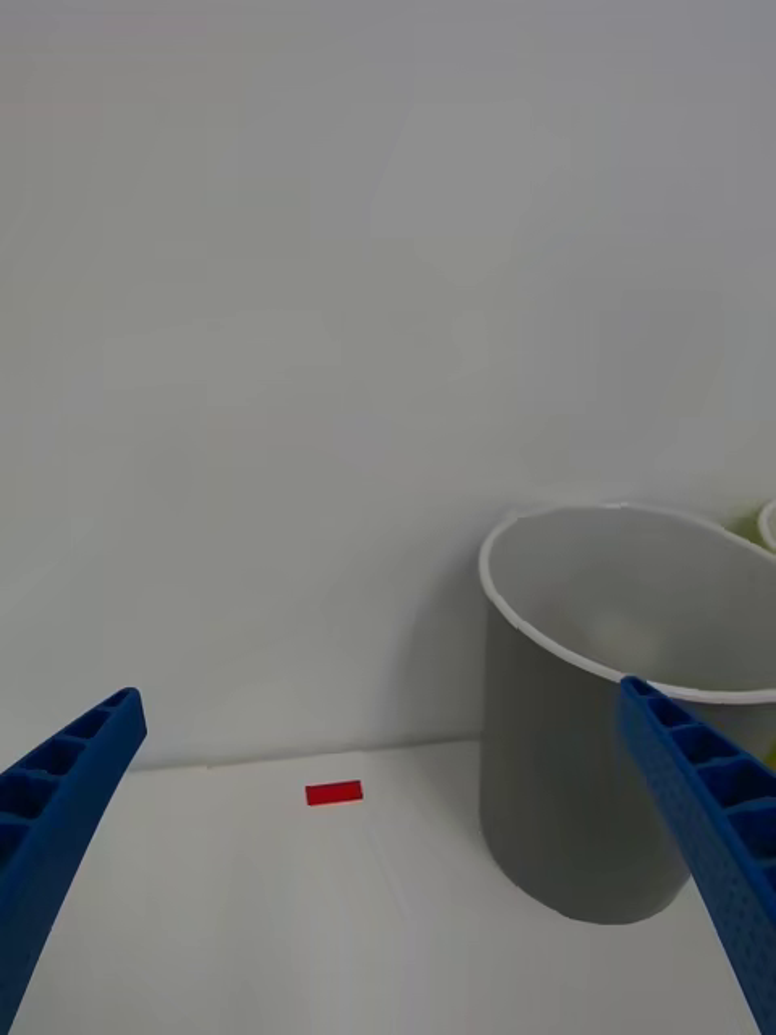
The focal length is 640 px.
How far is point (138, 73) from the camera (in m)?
0.328
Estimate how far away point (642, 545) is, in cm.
47.7
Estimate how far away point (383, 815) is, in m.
0.497
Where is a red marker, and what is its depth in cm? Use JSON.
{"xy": [333, 794], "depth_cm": 51.1}
